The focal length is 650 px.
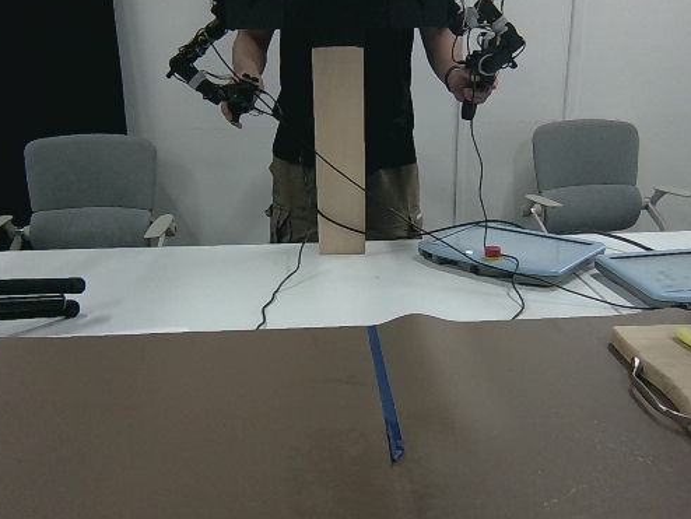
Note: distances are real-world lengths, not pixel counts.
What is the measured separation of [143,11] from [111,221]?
0.761m

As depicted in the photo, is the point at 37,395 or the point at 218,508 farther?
the point at 37,395

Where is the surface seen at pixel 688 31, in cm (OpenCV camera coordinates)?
(132.5, -88.1, 250.1)

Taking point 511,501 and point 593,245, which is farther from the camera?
point 593,245

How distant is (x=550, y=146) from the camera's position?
240.9cm

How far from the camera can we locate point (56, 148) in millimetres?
2188

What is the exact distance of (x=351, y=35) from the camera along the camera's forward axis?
118.7 centimetres

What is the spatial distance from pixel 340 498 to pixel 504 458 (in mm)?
126

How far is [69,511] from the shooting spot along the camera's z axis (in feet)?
1.401

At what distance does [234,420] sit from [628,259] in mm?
863

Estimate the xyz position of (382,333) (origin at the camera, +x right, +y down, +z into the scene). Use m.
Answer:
(0.039, 0.078, 0.680)

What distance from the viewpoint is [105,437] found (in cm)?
50.9

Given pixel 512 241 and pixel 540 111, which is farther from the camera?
pixel 540 111

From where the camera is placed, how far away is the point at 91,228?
7.169ft

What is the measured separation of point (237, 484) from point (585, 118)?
8.082 feet

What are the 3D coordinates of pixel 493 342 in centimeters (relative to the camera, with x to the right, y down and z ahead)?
(15.0, 8.4, 65.6)

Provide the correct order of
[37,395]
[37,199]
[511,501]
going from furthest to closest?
[37,199] > [37,395] > [511,501]

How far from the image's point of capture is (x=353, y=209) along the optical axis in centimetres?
127.7

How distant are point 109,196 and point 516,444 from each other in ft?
6.611

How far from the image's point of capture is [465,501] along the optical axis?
425 mm

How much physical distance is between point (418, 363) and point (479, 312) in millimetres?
412

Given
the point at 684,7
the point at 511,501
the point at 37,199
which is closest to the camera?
the point at 511,501

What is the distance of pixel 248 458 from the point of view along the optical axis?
1.569 ft
